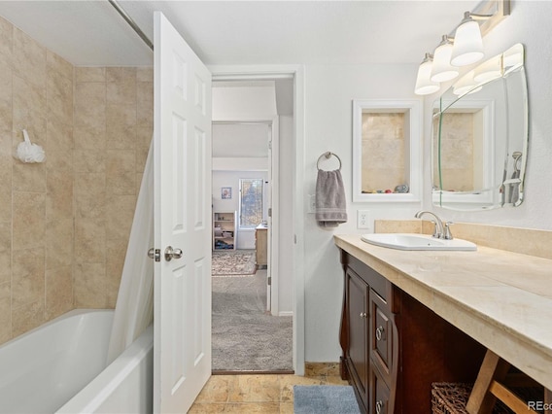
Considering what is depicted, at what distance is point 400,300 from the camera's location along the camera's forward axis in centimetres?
106

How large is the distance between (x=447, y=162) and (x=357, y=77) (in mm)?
824

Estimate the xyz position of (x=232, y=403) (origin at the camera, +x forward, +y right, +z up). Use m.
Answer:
(1.75, -0.25, -1.14)

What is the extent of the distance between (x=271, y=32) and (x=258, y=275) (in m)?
3.97

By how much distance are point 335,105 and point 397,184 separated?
701 millimetres

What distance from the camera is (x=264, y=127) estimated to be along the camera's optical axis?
441cm

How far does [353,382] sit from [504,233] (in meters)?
1.14

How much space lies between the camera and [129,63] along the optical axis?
6.84 ft

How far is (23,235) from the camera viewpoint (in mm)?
1722

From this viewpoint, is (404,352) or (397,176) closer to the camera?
(404,352)

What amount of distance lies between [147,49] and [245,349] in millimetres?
2262

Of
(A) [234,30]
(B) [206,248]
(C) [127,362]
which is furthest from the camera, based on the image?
(B) [206,248]

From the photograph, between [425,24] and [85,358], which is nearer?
[425,24]

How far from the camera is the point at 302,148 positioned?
2.05 meters

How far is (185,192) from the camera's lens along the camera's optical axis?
1630mm

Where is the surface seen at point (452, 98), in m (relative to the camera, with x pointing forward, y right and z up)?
(1.72, 1.01, 0.62)

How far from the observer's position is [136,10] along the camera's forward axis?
4.94 ft

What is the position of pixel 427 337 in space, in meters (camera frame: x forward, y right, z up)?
(1.05, 0.53, -0.46)

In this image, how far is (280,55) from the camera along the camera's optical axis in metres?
1.93

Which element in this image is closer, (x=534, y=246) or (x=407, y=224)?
(x=534, y=246)

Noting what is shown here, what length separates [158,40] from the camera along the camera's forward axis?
1.36 meters

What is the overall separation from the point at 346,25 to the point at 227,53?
743mm

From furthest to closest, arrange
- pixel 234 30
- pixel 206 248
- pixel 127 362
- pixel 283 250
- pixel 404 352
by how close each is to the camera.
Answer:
pixel 283 250, pixel 206 248, pixel 234 30, pixel 127 362, pixel 404 352
